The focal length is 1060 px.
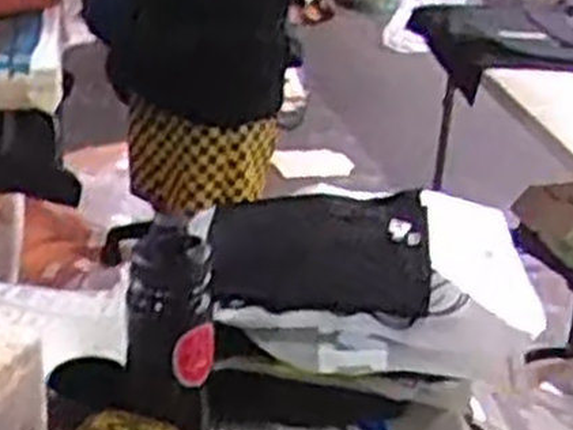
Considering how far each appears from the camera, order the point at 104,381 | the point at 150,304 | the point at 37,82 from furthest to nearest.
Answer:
the point at 37,82, the point at 104,381, the point at 150,304

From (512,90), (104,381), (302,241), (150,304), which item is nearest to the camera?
(150,304)

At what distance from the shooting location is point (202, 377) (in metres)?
0.958

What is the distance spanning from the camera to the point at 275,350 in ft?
3.516

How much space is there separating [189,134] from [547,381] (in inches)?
30.44

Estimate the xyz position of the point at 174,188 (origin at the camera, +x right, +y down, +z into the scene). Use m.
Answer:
(-0.210, -0.050, 2.010)

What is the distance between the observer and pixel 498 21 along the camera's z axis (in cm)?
256.7

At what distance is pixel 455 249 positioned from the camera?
1209 millimetres

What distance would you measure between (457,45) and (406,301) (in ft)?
4.754

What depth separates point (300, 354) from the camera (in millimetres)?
1070

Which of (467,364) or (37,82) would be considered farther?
(37,82)

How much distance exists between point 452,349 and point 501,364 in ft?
0.188

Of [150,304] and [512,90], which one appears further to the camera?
[512,90]

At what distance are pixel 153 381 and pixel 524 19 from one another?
1776 mm

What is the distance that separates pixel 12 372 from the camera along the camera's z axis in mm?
1011

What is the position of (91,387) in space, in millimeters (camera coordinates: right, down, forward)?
(-192, 170, 1047)

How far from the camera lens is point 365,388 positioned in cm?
108.3

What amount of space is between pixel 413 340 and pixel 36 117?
596 millimetres

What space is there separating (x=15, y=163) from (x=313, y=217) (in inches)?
18.87

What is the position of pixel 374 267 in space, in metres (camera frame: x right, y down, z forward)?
(0.094, 0.056, 1.118)

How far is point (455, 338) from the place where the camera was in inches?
42.35

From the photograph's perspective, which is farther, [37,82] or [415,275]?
[37,82]

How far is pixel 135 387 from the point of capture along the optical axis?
1.047 metres
